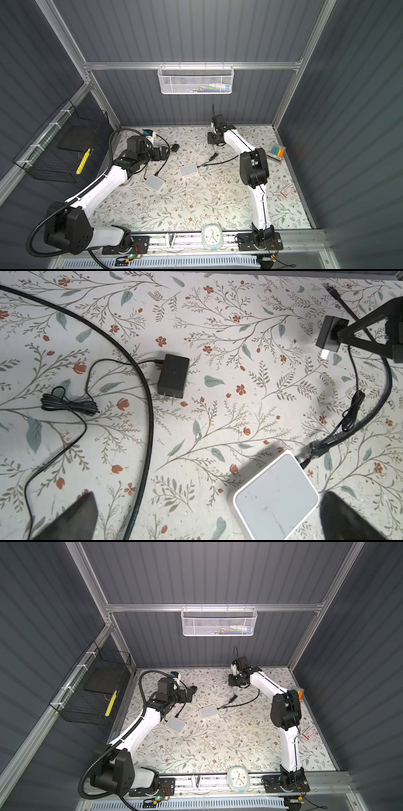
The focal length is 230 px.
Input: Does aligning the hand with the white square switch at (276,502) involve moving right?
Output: yes
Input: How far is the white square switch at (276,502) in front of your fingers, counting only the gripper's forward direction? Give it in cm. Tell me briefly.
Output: 12 cm in the pointing direction.
